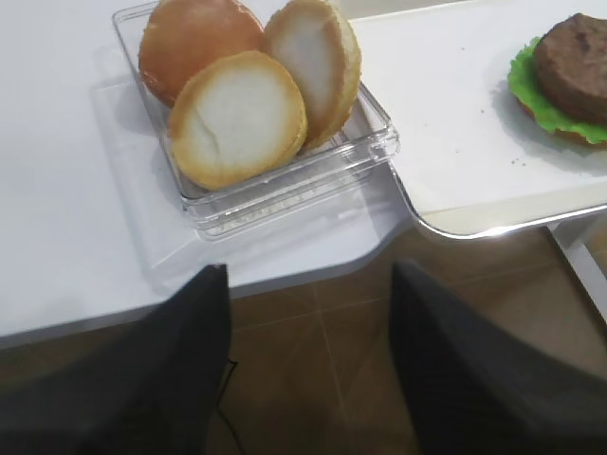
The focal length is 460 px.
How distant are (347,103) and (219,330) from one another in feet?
0.667

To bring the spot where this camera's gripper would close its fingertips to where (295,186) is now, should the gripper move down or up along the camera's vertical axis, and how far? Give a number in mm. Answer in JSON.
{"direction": "up", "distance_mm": 40}

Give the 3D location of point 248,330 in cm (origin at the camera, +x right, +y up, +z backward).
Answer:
(-13.3, -29.7, -110.7)

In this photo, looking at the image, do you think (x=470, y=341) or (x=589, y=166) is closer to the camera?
(x=470, y=341)

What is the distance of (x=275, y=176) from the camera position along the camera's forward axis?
0.917 feet

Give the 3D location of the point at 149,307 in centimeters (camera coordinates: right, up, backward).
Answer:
(-9.3, -6.1, -27.8)

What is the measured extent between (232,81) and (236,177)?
0.071 m

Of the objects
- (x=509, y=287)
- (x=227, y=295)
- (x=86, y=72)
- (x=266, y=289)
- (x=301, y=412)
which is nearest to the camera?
(x=227, y=295)

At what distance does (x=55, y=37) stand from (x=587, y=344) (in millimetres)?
1172

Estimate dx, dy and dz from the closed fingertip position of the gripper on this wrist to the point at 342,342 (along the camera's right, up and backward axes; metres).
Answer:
(0.087, -0.291, -0.961)

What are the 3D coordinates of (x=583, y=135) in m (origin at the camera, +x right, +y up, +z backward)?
(0.186, 0.047, -0.312)

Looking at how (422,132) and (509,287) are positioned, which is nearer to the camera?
(422,132)

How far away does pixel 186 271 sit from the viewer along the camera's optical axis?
0.288m

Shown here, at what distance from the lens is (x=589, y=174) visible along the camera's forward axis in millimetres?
320

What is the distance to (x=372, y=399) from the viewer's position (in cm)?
101.4

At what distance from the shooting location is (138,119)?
36.0 centimetres

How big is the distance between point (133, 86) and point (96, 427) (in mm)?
370

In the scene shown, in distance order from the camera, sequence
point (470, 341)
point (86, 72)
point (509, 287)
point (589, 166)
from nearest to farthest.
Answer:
point (470, 341) → point (589, 166) → point (86, 72) → point (509, 287)

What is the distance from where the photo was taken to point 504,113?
35.3 centimetres

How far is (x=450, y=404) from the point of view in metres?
0.079

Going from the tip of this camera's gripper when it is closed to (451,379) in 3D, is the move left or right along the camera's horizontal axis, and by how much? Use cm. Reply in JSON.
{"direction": "right", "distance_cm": 2.3}

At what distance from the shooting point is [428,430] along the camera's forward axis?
0.092m

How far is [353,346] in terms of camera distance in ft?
3.536

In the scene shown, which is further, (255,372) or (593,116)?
(255,372)

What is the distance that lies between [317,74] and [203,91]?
0.079 m

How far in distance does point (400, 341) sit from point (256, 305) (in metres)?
1.059

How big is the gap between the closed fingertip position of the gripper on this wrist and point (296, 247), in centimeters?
17.4
